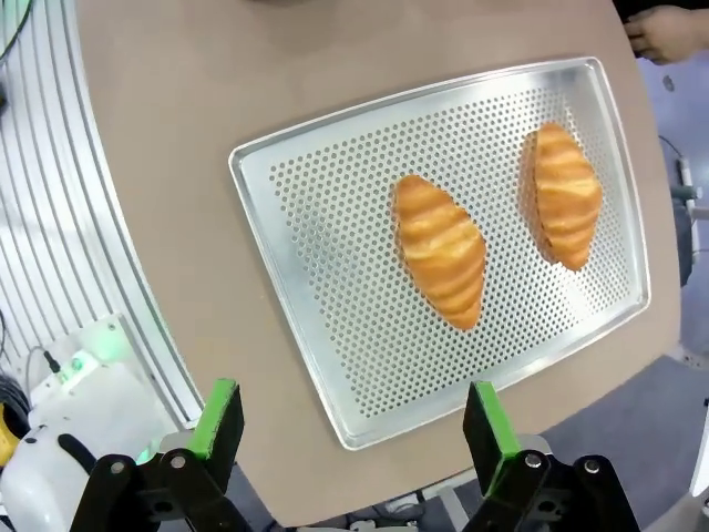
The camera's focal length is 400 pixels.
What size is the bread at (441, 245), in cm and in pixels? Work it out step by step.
Actual span ≈ 14.2 cm
Edge pixels: (410, 175), (476, 322)
Span in the image = √((476 - 410)² + (322 - 175)²) = 161 px
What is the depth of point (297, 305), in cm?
35.6
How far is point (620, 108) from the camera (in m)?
0.365
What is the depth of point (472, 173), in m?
0.355
